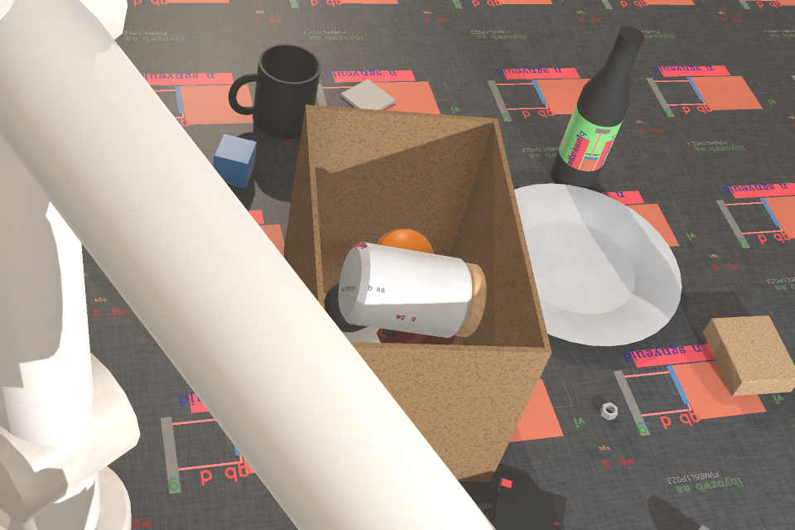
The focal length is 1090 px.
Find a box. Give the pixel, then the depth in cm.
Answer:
(750, 355), 123.8 cm

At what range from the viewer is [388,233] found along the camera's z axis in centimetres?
108.9

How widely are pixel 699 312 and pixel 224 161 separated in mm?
593

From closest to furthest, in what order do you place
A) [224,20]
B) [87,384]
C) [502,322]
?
1. [87,384]
2. [502,322]
3. [224,20]

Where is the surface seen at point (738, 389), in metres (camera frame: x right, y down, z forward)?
(0.382, 0.140, 1.221)

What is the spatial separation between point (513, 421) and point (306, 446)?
54.6 cm

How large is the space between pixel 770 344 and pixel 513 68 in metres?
0.547

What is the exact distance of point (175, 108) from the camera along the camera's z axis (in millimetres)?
1377

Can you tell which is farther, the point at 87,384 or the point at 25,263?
the point at 87,384

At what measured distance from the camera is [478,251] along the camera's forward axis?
45.79 inches

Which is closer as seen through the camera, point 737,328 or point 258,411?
point 258,411

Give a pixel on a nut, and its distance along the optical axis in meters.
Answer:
(611, 408), 1.184 meters

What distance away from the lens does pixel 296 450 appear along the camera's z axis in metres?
0.499

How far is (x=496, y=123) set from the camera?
1126mm

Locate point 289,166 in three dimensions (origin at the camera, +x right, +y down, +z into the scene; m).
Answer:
(-0.133, -0.122, 1.346)

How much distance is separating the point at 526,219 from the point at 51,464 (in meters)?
0.708

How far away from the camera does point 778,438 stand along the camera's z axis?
47.35 inches

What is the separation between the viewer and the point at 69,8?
1.767 feet

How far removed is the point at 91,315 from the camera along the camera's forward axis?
1.147m
